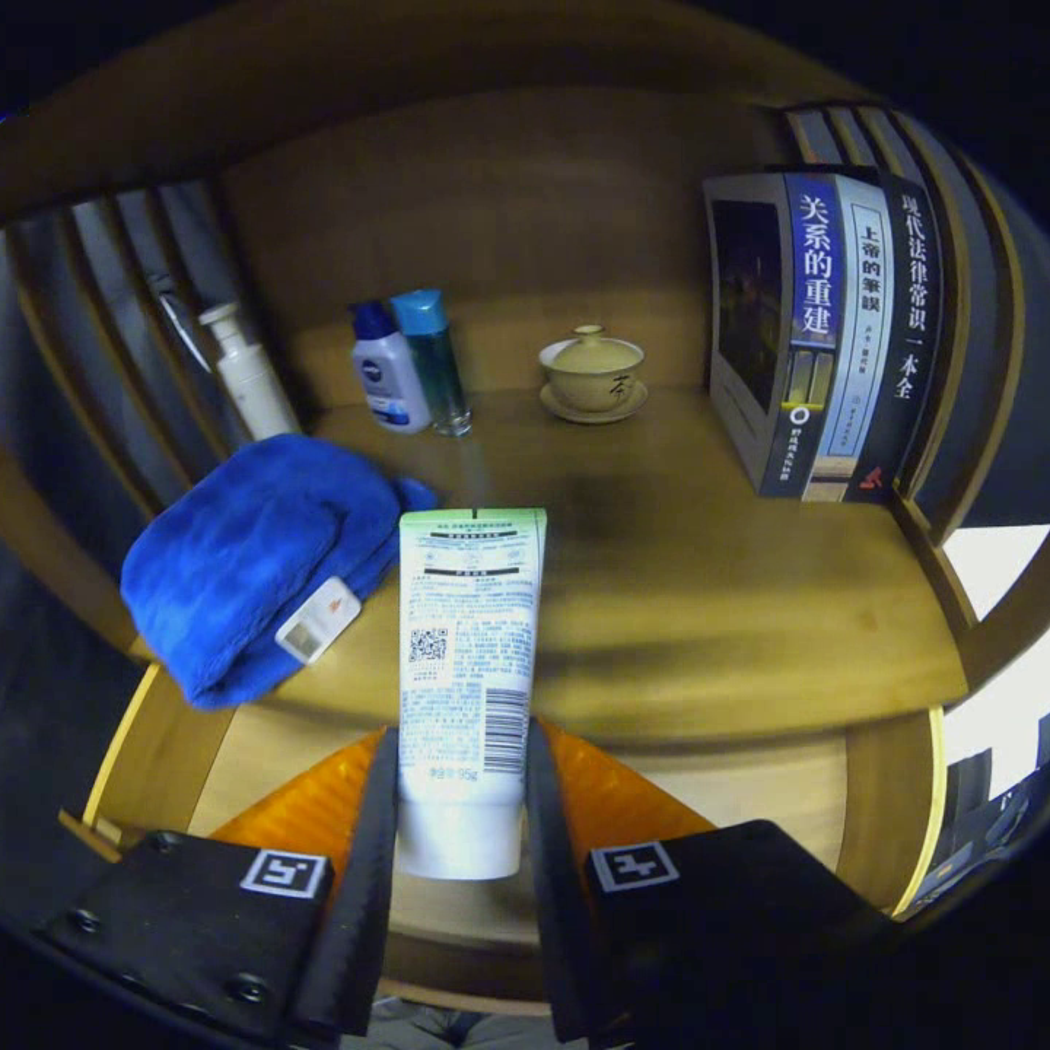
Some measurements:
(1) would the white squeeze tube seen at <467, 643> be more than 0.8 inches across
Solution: yes
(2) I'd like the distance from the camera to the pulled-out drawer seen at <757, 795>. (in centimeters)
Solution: 24.0 centimeters
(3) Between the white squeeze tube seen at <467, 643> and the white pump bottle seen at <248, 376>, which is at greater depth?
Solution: the white pump bottle
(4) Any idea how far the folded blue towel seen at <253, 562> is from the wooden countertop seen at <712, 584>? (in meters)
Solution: 0.246 meters
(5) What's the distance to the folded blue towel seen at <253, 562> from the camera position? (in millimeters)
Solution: 228 millimeters
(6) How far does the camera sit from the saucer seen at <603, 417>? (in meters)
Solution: 0.360 meters
